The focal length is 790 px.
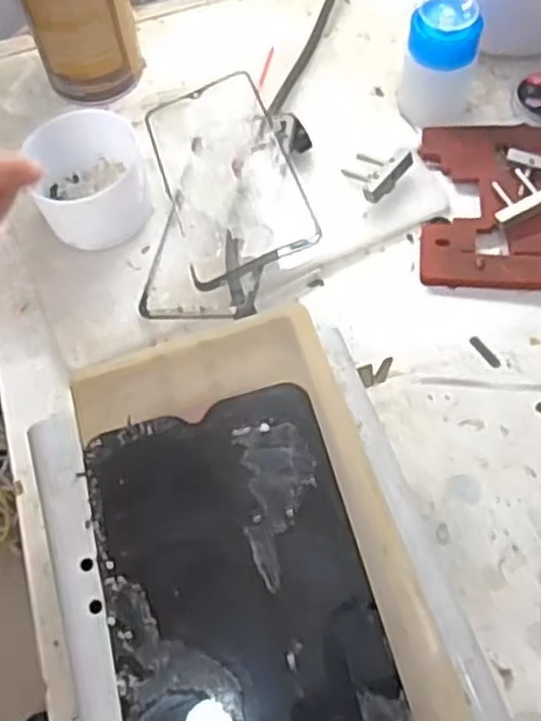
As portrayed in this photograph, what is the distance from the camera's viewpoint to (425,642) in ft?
0.70

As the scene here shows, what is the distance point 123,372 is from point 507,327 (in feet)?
0.80

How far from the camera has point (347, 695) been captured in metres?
0.21

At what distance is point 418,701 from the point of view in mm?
209

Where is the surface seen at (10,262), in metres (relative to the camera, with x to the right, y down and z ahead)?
(-0.151, -0.057, 0.447)

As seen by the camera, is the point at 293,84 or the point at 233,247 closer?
the point at 233,247

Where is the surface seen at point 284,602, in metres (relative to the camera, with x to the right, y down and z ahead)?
(0.004, 0.064, 0.220)

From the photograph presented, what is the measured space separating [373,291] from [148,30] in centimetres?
25.6

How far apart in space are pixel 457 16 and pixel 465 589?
11.77 inches

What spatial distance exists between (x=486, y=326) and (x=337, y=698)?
257 mm

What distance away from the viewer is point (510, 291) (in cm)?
43.1

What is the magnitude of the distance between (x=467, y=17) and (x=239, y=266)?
0.19m

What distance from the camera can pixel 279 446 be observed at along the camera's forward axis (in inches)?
9.31

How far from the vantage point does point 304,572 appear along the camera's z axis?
222 millimetres

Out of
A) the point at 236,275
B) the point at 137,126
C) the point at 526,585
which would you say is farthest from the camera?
the point at 137,126

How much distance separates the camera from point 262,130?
449 millimetres

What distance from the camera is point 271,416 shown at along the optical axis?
24.1 centimetres

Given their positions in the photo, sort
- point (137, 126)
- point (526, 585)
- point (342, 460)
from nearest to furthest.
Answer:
point (342, 460) → point (526, 585) → point (137, 126)

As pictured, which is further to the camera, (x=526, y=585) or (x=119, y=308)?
(x=119, y=308)

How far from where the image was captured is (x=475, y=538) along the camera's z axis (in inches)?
14.87

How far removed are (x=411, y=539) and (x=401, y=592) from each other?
3.10 inches

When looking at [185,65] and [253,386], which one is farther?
[185,65]

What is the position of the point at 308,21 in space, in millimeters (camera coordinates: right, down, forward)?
(26, -236, 524)
